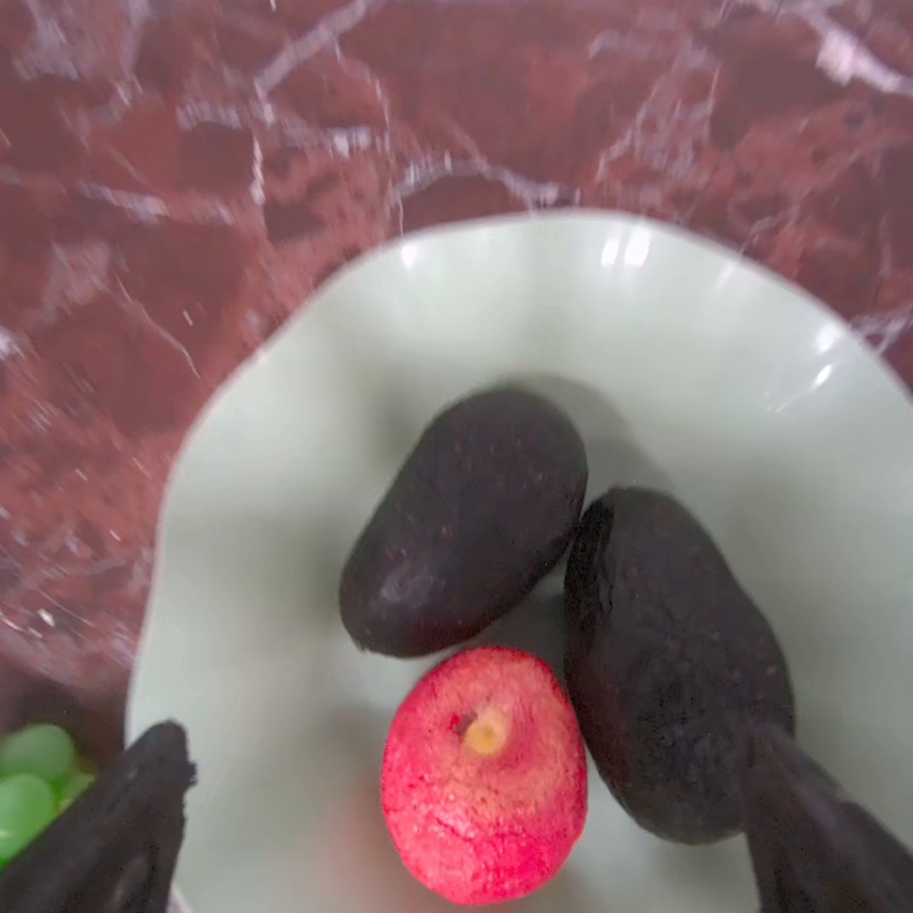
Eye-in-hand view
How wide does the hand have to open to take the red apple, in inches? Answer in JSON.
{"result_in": 2.1}

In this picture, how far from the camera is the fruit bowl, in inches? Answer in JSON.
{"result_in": 7.8}

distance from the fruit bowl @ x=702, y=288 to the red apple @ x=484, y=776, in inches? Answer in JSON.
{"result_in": 5.7}

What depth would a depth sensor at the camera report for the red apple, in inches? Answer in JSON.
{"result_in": 6.4}

